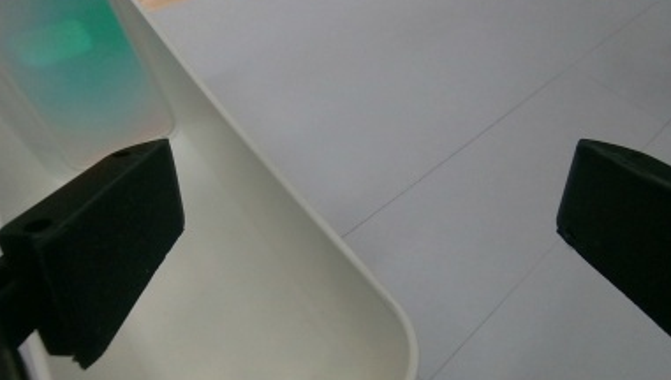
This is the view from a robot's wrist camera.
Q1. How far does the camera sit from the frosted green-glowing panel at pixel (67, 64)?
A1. Somewhere near 237 mm.

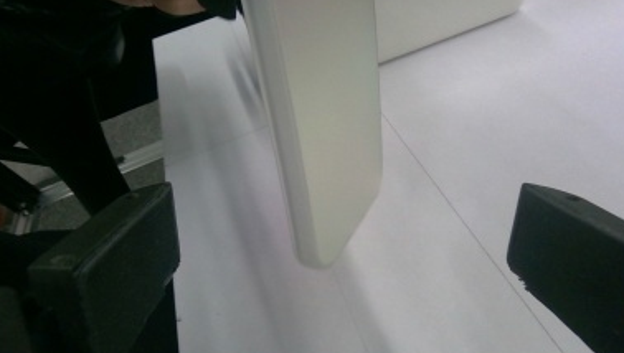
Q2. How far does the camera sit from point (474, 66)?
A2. Somewhere near 330 mm.

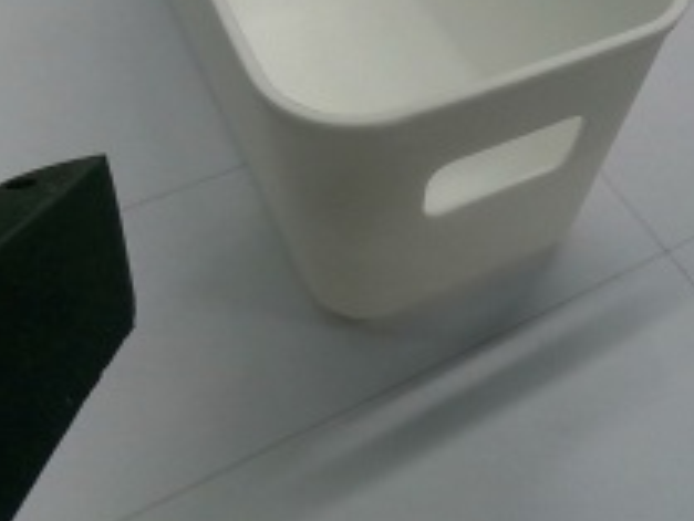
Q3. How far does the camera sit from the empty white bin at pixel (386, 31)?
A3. Somewhere near 277 mm.

